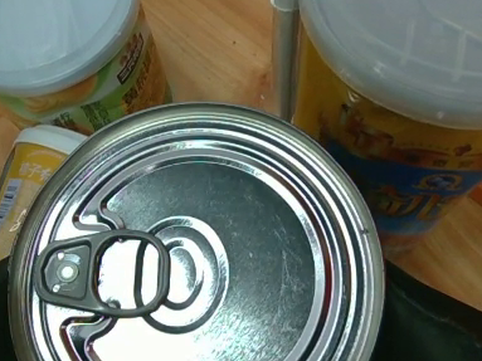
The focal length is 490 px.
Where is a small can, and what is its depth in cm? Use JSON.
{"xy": [198, 271], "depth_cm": 10.0}
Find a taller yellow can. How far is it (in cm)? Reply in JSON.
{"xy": [461, 15], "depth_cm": 9.0}
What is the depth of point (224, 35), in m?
0.269
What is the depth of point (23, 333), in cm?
9.8
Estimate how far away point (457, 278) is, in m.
0.210
